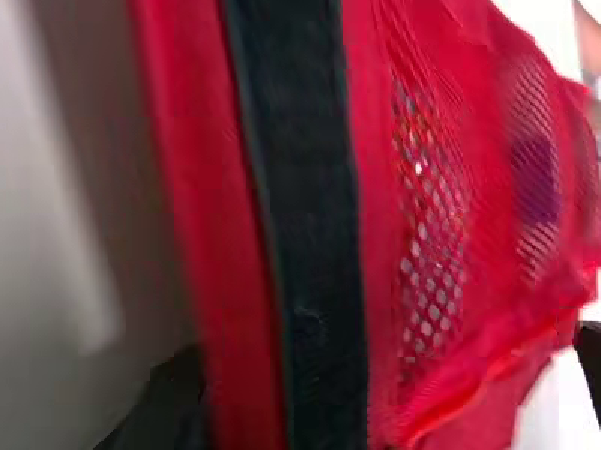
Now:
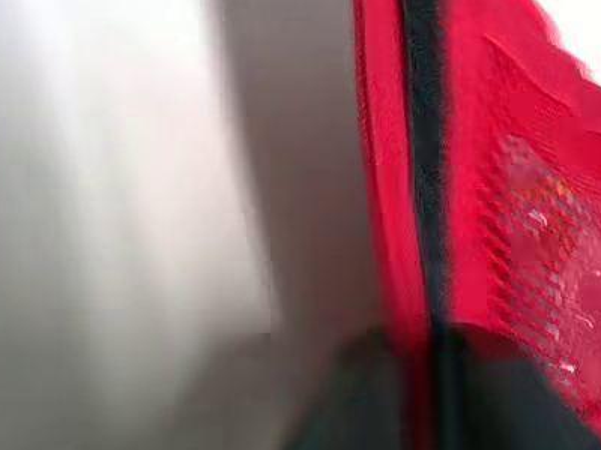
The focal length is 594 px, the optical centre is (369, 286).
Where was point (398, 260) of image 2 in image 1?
moved
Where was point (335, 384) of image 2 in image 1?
on the gripper
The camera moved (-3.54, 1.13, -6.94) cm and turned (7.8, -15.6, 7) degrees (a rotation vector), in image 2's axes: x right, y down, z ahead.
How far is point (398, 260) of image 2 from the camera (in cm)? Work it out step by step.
Match in image 1: it moved, so can't triangulate
Estimated depth ~ 9.4 cm
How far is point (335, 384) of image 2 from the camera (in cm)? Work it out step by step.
Match in image 1: it moves with the camera, so can't triangulate
Estimated depth ~ 7.9 cm
